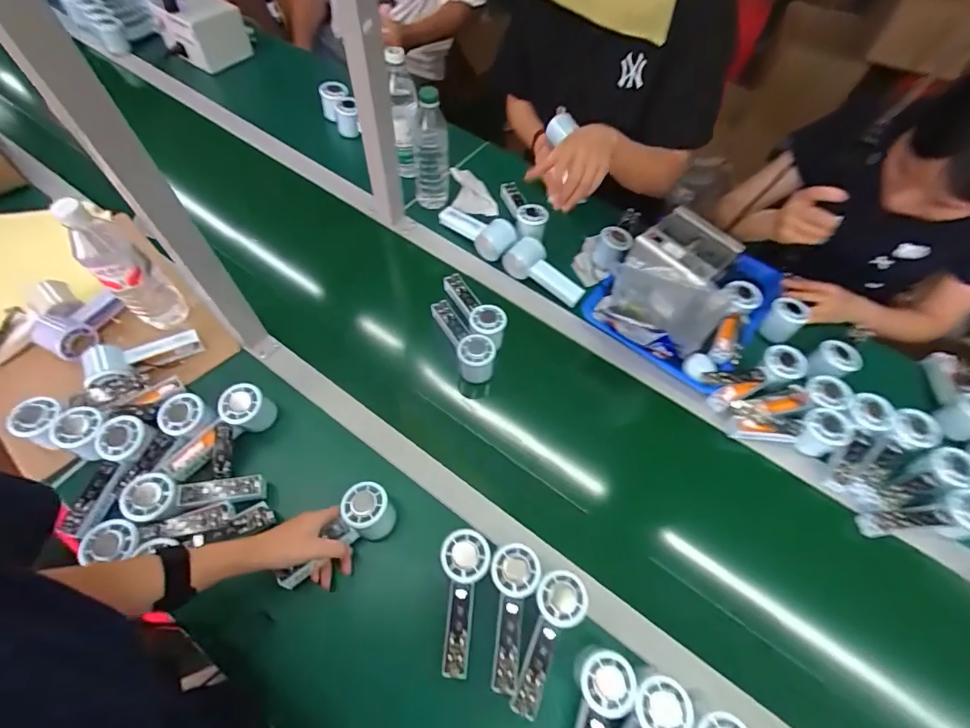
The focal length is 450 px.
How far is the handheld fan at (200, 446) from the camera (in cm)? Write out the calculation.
Edge pixels: (159, 467), (269, 398)
Real size ≈ 17.9 cm
Apparent size = √((269 - 159)² + (467 - 398)²) = 130 px
Depth = focal length × real size / apparent size = 450 × 17.9 / 130 = 62.0 cm
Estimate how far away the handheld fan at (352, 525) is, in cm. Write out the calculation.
Edge pixels: (275, 577), (395, 508)
Real size ≈ 17.1 cm
Apparent size = √((395 - 275)² + (577 - 508)²) = 138 px
Depth = focal length × real size / apparent size = 450 × 17.1 / 138 = 55.8 cm
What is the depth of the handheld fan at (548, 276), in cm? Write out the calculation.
Edge pixels: (512, 245), (574, 307)
Real size ≈ 15.7 cm
Apparent size = √((574 - 512)² + (307 - 245)²) = 88 px
Depth = focal length × real size / apparent size = 450 × 15.7 / 88 = 80.3 cm
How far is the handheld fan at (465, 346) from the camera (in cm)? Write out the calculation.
Edge pixels: (445, 299), (482, 384)
Real size ≈ 14.9 cm
Apparent size = √((482 - 445)² + (384 - 299)²) = 93 px
Depth = focal length × real size / apparent size = 450 × 14.9 / 93 = 72.1 cm
